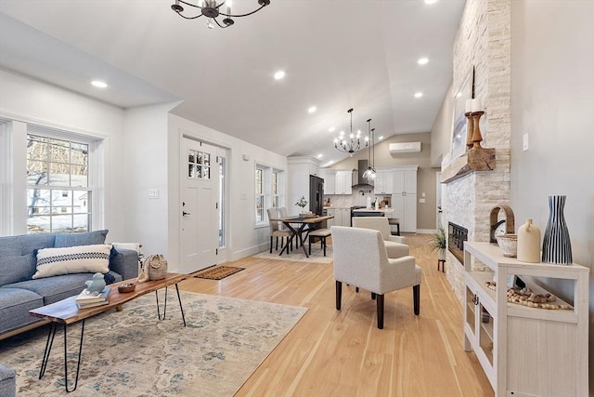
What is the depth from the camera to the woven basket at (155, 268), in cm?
255.3
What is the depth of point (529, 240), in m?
1.49
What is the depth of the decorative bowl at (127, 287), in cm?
226.2
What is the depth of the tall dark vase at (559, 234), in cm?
142.4
